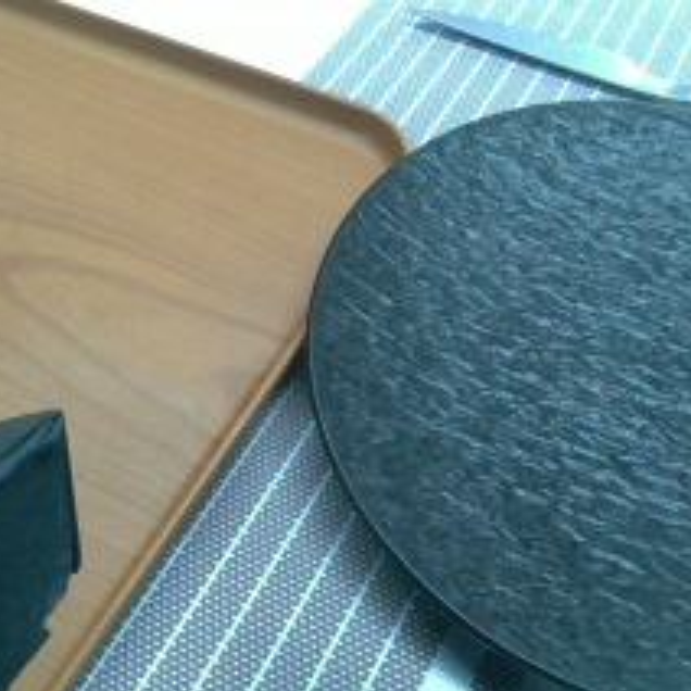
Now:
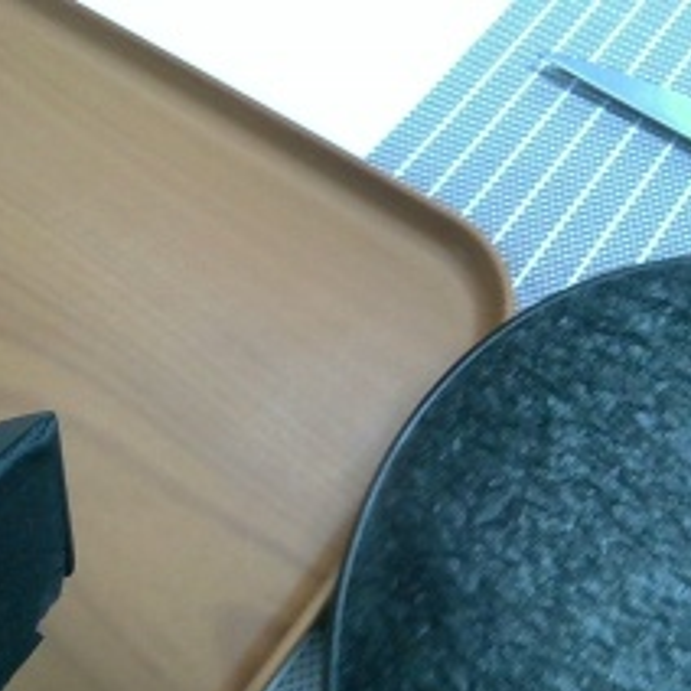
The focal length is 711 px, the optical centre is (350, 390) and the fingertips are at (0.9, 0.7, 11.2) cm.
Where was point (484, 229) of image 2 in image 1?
[386, 119]
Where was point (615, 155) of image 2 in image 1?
[475, 72]
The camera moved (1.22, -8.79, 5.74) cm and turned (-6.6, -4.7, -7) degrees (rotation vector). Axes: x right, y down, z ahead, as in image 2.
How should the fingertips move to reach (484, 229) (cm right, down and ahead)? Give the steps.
Same point in image 1: (386, 119)
Lens distortion: small
With the camera's turn undone = (386, 119) rotated by (6.6, 4.7, 7) degrees = (488, 28)
Disparity in y = 28 - 229 = -201 px
Pixels from centre = 28 - 390 = -362 px
Depth = (focal length · move down - pixels from centre · move ahead) / disparity = (711 · (-8.79) - (-362) · 5.74) / (-201) = (-6249.69 - (-2077.88)) / (-201) = -4171.81 / (-201) = 20.8 cm
Right of the camera = (x - centre x) · depth / focal length = (484 - 350) · 20.8 / 711 = 3.9 cm
Down from the camera = (y - centre y) · depth / focal length = (229 - 390) · 20.8 / 711 = -4.7 cm
From the fingertips = (right, down, depth) - fingertips = (3.9, -4.7, 20.8) - (0.9, 0.7, 11.2) = (3.0, -5.4, 9.6) cm
Would the fingertips close on that exact spot? no
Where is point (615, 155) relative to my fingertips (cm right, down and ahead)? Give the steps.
Same point in image 1: (475, 72)
Lens distortion: small
With the camera's turn undone = (475, 72) rotated by (6.6, 4.7, 7) degrees = (592, -17)
Disparity in y = -17 - 155 = -172 px
Pixels from centre = -17 - 390 = -407 px
Depth = (focal length · move down - pixels from centre · move ahead) / disparity = (711 · (-8.79) - (-407) · 5.74) / (-172) = (-6249.69 - (-2336.18)) / (-172) = -3913.51 / (-172) = 22.8 cm
Right of the camera = (x - centre x) · depth / focal length = (615 - 350) · 22.8 / 711 = 8.5 cm
Down from the camera = (y - centre y) · depth / focal length = (155 - 390) · 22.8 / 711 = -7.5 cm
From the fingertips = (right, down, depth) - fingertips = (8.5, -7.5, 22.8) - (0.9, 0.7, 11.2) = (7.6, -8.2, 11.6) cm
Would the fingertips close on that exact spot? no
